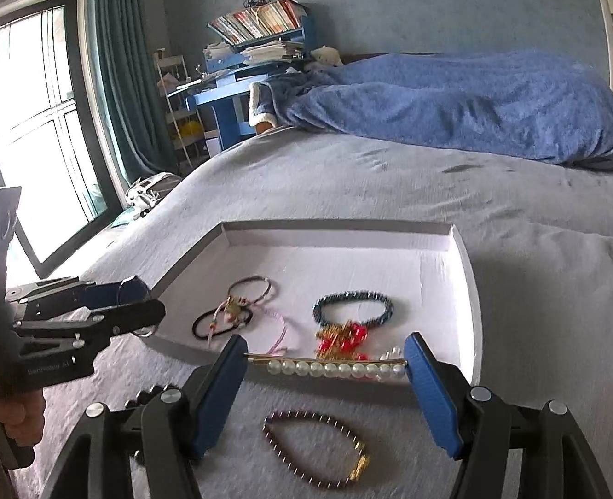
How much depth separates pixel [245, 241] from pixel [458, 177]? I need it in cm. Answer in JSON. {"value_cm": 11.0}
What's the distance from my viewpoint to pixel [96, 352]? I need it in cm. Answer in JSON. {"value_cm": 11.4}
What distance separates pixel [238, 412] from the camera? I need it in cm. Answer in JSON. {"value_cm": 17.6}
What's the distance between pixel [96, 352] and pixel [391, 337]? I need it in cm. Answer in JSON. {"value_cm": 20.5}
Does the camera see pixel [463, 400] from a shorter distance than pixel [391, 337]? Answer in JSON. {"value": true}
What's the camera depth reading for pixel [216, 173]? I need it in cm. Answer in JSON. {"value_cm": 65.5}
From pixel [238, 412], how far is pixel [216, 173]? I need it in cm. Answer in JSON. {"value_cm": 59.3}
